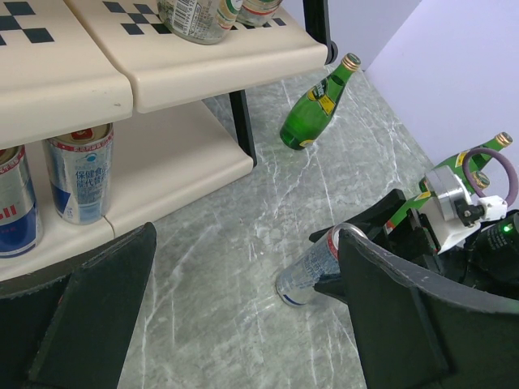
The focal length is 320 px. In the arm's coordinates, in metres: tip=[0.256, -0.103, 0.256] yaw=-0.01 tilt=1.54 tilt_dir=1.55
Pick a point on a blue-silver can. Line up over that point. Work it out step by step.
Blue-silver can: pixel (318, 262)
Where the gripper would land: (155, 343)
Offset right in the picture: about 0.143 m
Offset up in the picture: about 0.078 m
Picture right, in the arm's axes = (cos(yaw), sin(yaw)) = (cos(-0.01), sin(-0.01)) = (1.000, -0.010)
Picture up, in the arm's axes = (-sin(yaw), cos(yaw)) = (0.010, 1.000)
Move = offset right * picture right + offset up * picture up = 0.143 * (1.000, -0.010) + 0.078 * (0.010, 1.000) = (0.144, 0.077) m
Target = tip + move = (0.256, -0.103) + (0.144, 0.077) = (0.400, -0.026) m
Distance to move = sqrt(0.144^2 + 0.077^2) = 0.163 m
Already lined up (within 0.02 m)? 0.163 >= 0.02, so no
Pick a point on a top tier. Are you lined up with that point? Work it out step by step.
Top tier: pixel (172, 70)
Where the gripper would land: (155, 343)
Offset right in the picture: about -0.054 m (measured parallel to the ground, though from here the point appears right of the landing spot)
Offset up in the picture: about 0.122 m
Picture right, in the arm's axes = (cos(yaw), sin(yaw)) = (cos(-0.01), sin(-0.01)) = (1.000, -0.010)
Picture up, in the arm's axes = (-sin(yaw), cos(yaw)) = (0.010, 1.000)
Move = offset right * picture right + offset up * picture up = -0.054 * (1.000, -0.010) + 0.122 * (0.010, 1.000) = (-0.053, 0.123) m
Target = tip + move = (0.256, -0.103) + (-0.053, 0.123) = (0.203, 0.020) m
Distance to move = sqrt((-0.053)^2 + 0.123^2) = 0.134 m
Lined up (within 0.02 m)? 0.134 >= 0.02, so no
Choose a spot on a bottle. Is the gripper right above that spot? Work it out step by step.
Bottle: pixel (310, 115)
Where the gripper would land: (155, 343)
Offset right in the picture: about 0.167 m
Offset up in the picture: about 0.356 m
Picture right, in the arm's axes = (cos(yaw), sin(yaw)) = (cos(-0.01), sin(-0.01)) = (1.000, -0.010)
Picture up, in the arm's axes = (-sin(yaw), cos(yaw)) = (0.010, 1.000)
Move = offset right * picture right + offset up * picture up = 0.167 * (1.000, -0.010) + 0.356 * (0.010, 1.000) = (0.171, 0.354) m
Target = tip + move = (0.256, -0.103) + (0.171, 0.354) = (0.427, 0.251) m
Distance to move = sqrt(0.171^2 + 0.354^2) = 0.393 m
Lined up (within 0.02 m)? 0.393 >= 0.02, so no
